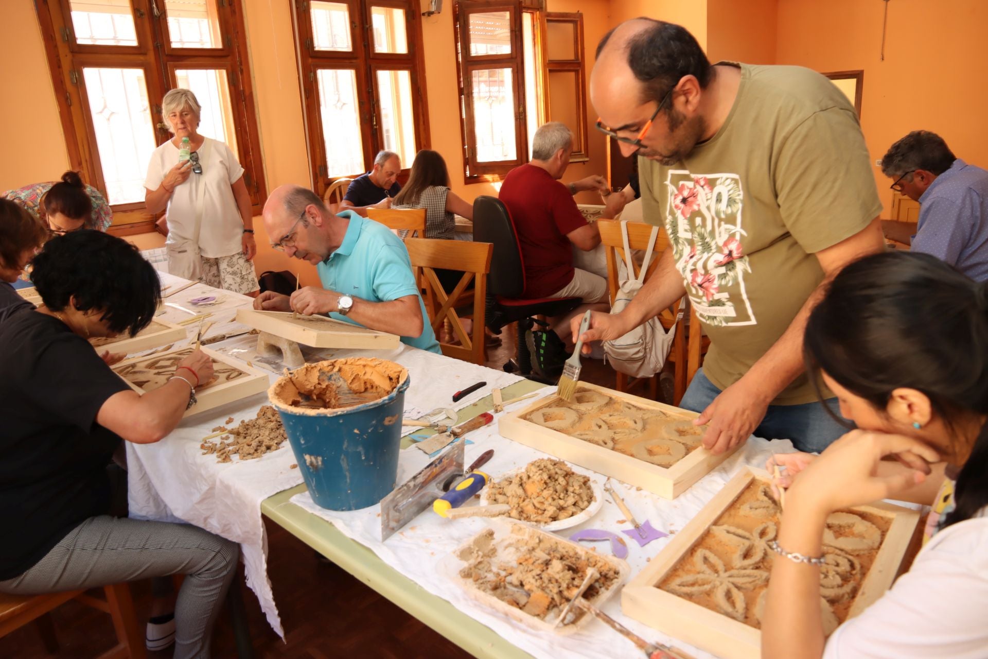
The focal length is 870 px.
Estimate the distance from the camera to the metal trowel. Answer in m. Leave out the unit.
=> 1.37
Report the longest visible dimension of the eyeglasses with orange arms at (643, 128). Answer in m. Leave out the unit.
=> 0.14
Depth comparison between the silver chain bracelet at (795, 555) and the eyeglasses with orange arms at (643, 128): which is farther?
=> eyeglasses with orange arms
